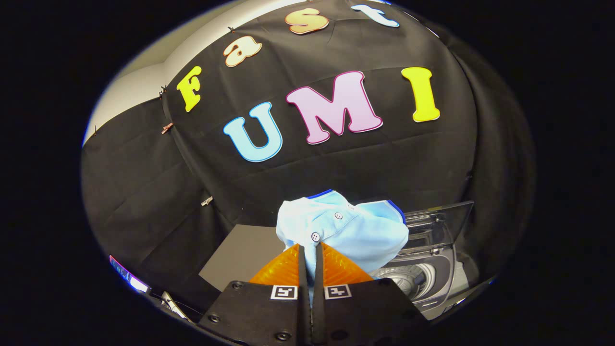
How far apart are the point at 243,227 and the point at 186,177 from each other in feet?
2.33

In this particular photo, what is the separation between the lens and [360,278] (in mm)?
79

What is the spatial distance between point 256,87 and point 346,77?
0.42 metres

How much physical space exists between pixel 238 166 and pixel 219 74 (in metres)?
0.66

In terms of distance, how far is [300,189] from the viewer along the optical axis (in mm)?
912

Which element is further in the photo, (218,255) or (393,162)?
(393,162)

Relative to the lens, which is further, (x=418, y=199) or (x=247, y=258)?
(x=418, y=199)

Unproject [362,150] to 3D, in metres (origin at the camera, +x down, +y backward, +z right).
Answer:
(-0.158, -0.700, 0.243)

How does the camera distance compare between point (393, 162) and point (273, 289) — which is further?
point (393, 162)

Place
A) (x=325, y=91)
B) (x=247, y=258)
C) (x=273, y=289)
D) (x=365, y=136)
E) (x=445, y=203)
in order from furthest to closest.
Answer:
(x=445, y=203) > (x=365, y=136) > (x=325, y=91) > (x=247, y=258) > (x=273, y=289)

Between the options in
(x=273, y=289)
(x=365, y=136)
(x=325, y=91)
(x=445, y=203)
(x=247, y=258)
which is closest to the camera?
(x=273, y=289)

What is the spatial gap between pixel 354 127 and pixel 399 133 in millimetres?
217

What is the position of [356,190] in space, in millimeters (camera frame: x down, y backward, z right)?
(67, -840, 247)

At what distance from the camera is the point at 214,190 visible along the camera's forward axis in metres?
0.98

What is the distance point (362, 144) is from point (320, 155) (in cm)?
21.5

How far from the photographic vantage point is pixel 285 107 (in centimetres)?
65.0

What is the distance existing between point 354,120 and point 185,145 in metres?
1.11

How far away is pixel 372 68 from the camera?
0.46m

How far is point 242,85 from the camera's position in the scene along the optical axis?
1.956ft

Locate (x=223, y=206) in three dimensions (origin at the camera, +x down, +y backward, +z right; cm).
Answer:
(23.1, -103.6, -66.0)

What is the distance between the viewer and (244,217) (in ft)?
3.74

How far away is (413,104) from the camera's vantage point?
50.9 cm

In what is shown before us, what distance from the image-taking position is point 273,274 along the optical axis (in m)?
0.09
